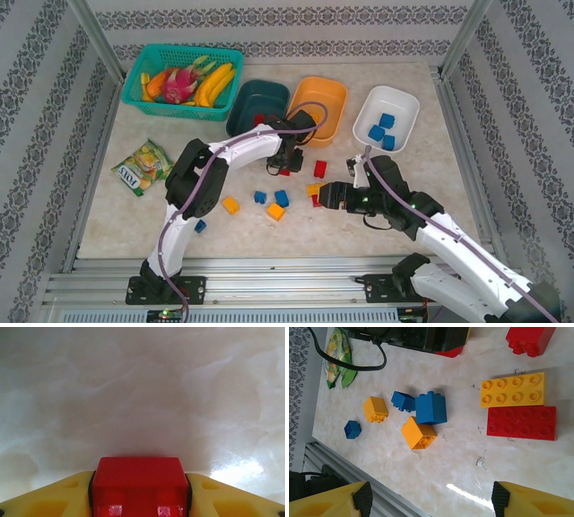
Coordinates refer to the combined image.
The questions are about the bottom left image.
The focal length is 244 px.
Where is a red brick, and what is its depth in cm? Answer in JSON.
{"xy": [140, 495], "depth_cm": 7.9}
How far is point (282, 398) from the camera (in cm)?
9.6
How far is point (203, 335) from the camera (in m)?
0.092
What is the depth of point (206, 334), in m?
0.091
